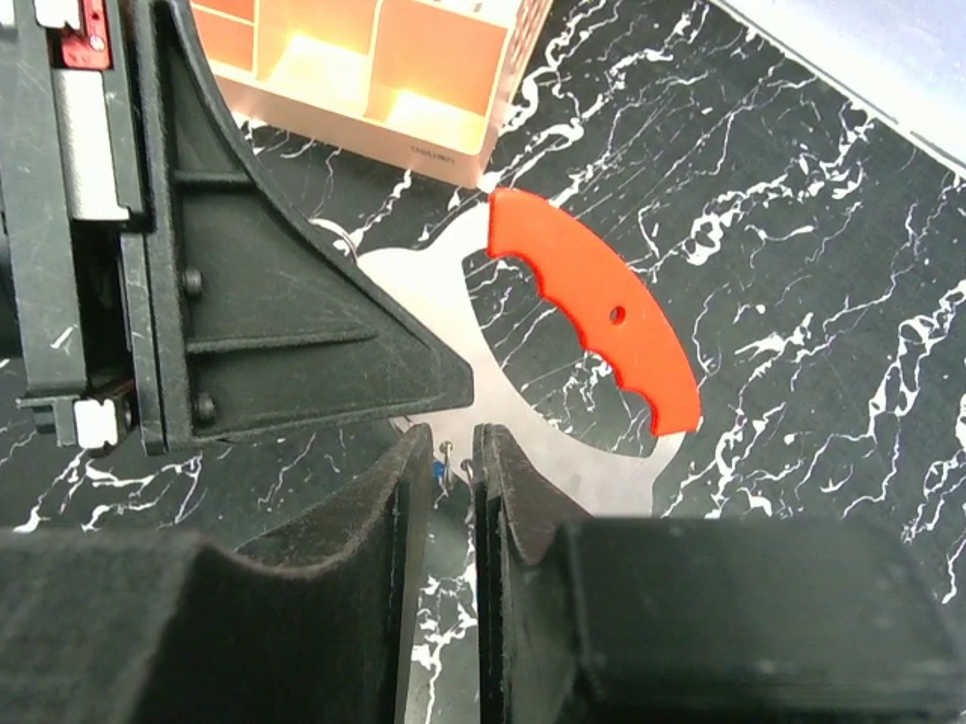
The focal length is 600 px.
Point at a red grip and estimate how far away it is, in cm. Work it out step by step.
Position in the image: (622, 325)
Opposite edges: (575, 328), (634, 274)
Size in pixels = sqrt((634 - 575)**2 + (328 - 274)**2) = 80 px
True size ~ 2.7 cm
Distance from the camera = focal length * true size / size in pixels = 600 * 2.7 / 80 = 20.2 cm
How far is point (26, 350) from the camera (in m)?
0.110
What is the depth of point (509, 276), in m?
0.408
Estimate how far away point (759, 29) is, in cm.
47.5
